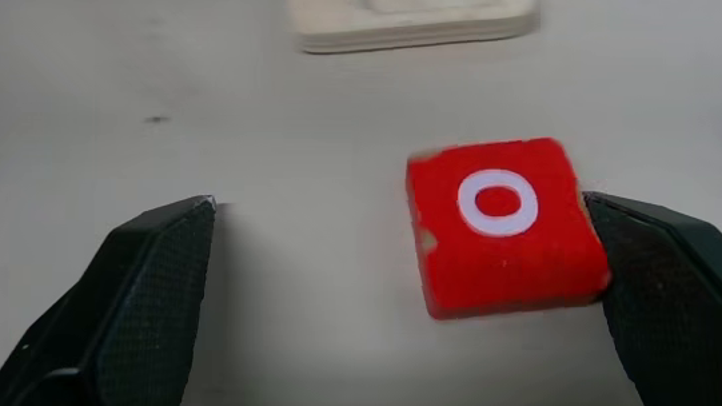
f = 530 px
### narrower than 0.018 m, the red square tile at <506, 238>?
no

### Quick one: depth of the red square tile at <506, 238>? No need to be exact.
0.09 m

